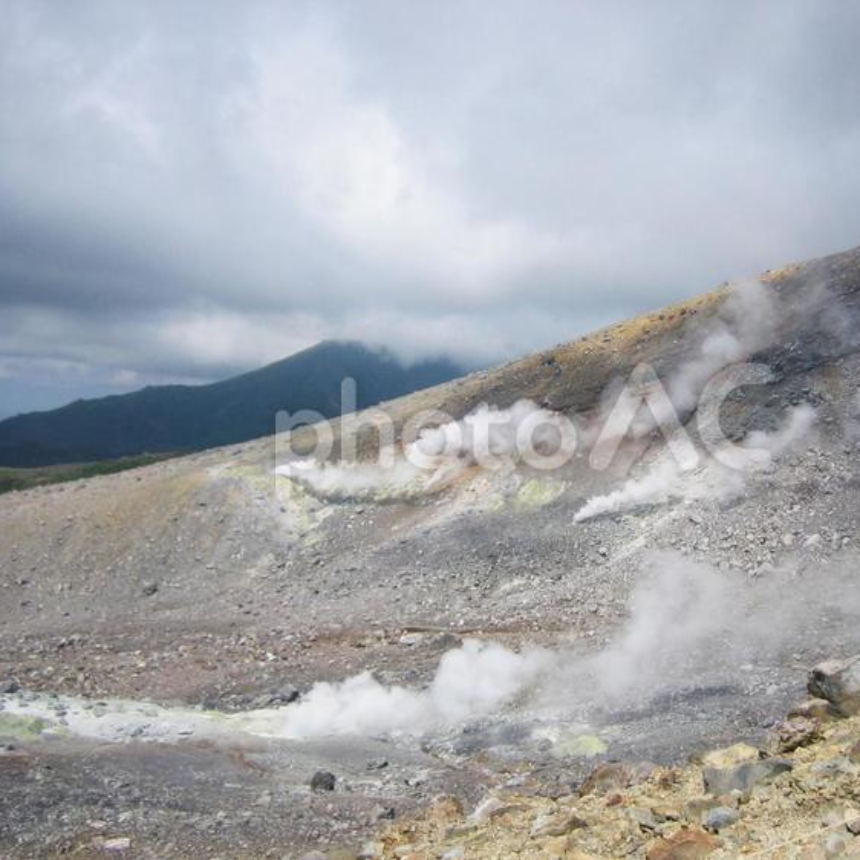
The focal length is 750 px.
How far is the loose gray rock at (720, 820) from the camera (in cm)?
772.3
